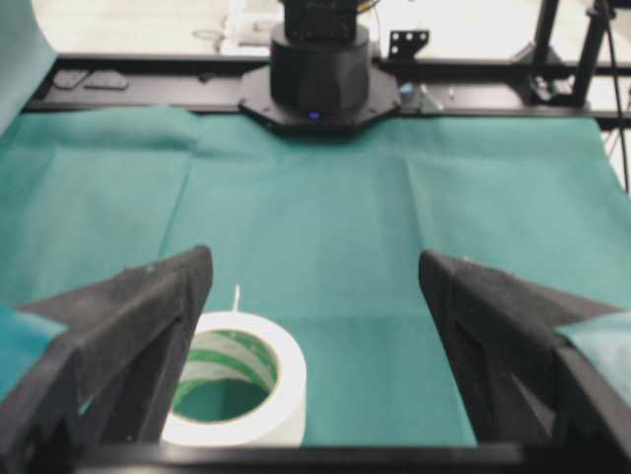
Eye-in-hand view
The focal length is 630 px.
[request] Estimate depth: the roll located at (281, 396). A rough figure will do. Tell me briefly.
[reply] The roll located at (281, 396) sits 38 cm from the camera.
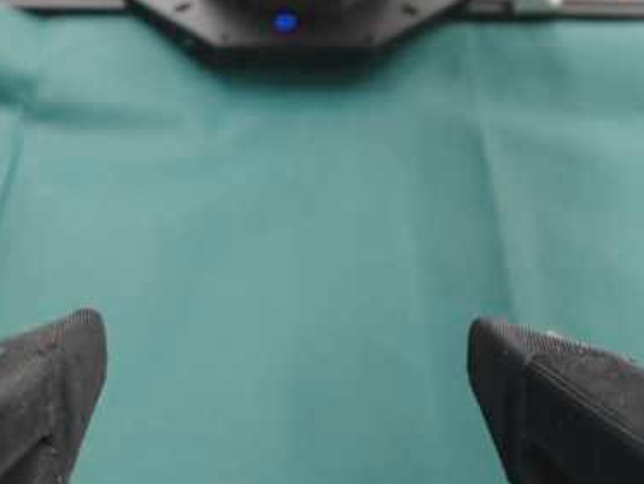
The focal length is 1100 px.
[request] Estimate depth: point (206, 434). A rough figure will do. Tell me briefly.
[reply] Point (206, 434) sits 42 cm from the camera.
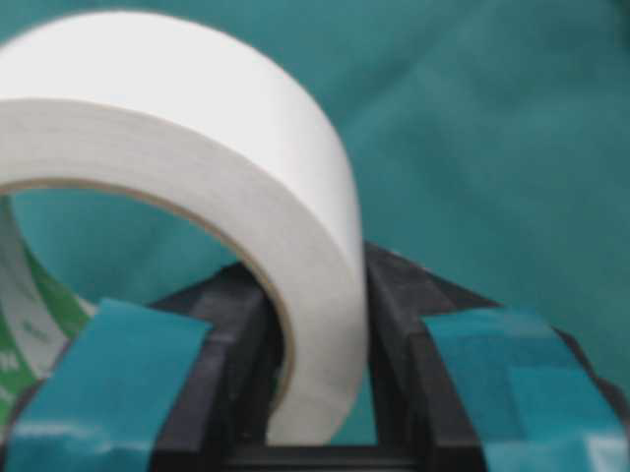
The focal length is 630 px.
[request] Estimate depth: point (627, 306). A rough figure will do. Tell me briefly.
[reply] Point (627, 306) sits 28 cm from the camera.
